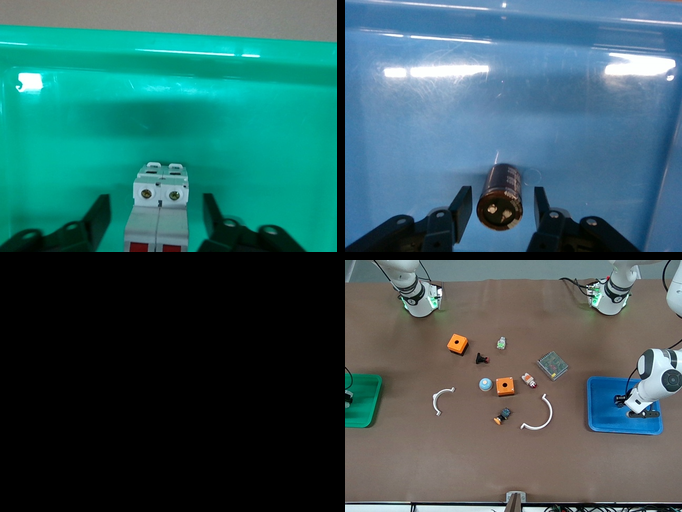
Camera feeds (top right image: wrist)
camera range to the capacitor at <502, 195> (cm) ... 12.9
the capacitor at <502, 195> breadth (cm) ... 2.7
